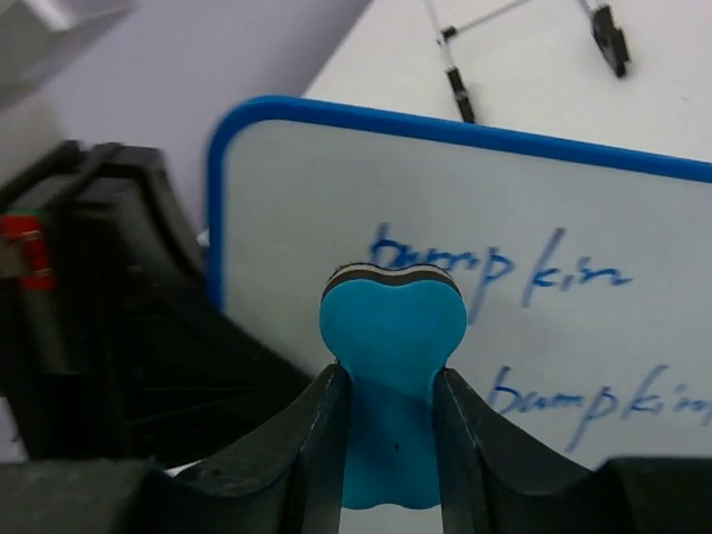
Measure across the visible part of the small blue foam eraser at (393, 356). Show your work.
True span ≈ 6.6 cm
Opposite edges: (393, 271), (393, 504)
Span in pixels = 504 - 271 = 233 px
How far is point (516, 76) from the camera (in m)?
0.530
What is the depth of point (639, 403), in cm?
21.6
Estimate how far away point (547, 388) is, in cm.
20.8
